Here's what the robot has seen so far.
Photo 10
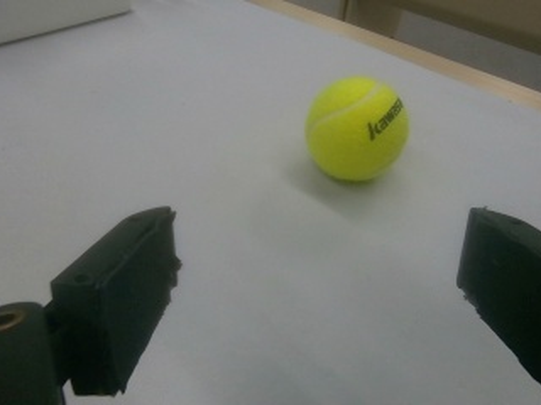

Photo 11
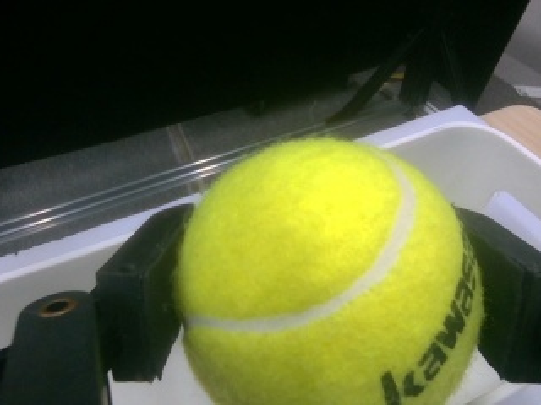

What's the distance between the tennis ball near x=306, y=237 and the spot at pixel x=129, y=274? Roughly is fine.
3 cm
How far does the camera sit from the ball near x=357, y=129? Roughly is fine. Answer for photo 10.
21 cm
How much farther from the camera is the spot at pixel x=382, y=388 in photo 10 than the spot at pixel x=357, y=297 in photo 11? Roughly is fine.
11 cm
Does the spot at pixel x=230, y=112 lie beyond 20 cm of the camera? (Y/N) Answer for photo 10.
Y
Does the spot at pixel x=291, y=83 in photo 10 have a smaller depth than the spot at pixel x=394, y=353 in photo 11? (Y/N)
N
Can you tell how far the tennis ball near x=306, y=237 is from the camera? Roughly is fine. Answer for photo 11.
6 cm
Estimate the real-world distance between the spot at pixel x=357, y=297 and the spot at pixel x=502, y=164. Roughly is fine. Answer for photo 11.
14 cm
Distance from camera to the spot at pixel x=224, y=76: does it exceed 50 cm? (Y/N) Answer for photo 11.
Y
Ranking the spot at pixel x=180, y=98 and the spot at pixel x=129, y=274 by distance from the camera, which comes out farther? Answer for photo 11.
the spot at pixel x=180, y=98
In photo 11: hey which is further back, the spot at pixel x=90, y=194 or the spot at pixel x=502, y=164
the spot at pixel x=90, y=194
